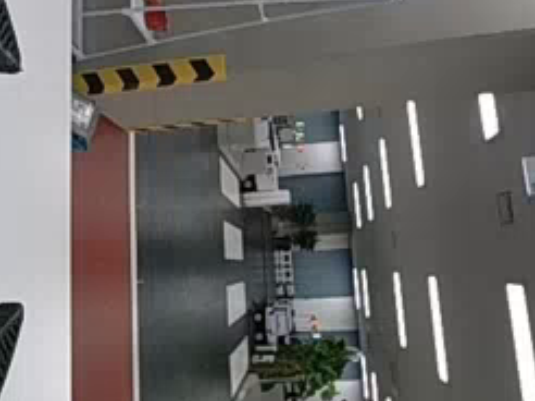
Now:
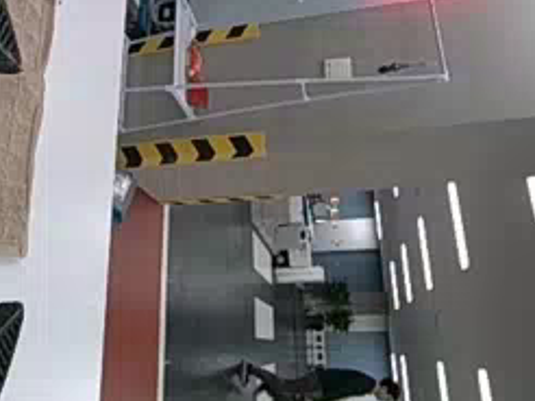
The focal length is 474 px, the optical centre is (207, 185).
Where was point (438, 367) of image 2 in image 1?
[394, 277]
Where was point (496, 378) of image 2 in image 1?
[445, 282]
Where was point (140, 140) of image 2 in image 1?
[100, 66]
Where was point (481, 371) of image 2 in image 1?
[431, 278]
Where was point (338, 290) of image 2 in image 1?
[304, 212]
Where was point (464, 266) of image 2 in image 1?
[420, 184]
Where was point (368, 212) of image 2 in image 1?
[333, 136]
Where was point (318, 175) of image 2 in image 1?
[280, 97]
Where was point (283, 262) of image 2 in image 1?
[251, 187]
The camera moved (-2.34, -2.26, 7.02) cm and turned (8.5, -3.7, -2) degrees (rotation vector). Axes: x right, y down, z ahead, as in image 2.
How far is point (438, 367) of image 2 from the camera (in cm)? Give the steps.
Match in image 1: (394, 277)
Lens distortion: small
With the camera's turn undone = (394, 277) rotated by (-8.5, 3.7, 2) degrees = (435, 364)
Shift in x = 435 - 438 = -3 px, too small to triangulate
Depth by eye: about 757.8 cm
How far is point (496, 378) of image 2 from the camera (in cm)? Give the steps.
Match in image 1: (445, 282)
Lens distortion: small
With the camera's turn undone = (445, 282) rotated by (-8.5, 3.7, 2) degrees = (492, 373)
Shift in y = 373 - 378 = -5 px, too small to triangulate
Depth by eye: about 492.0 cm
